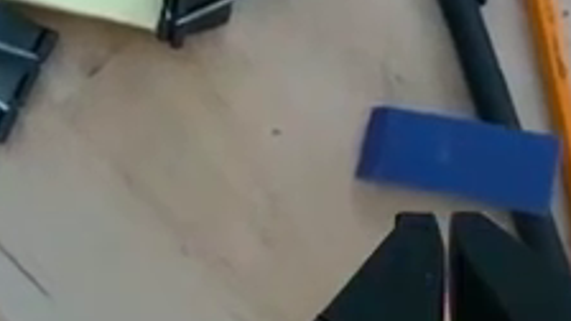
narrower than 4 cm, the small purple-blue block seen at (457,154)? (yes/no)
yes
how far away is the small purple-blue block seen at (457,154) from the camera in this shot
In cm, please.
The camera is 21.3 cm from the small purple-blue block seen at (457,154).
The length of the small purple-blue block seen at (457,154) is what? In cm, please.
around 5.1 cm
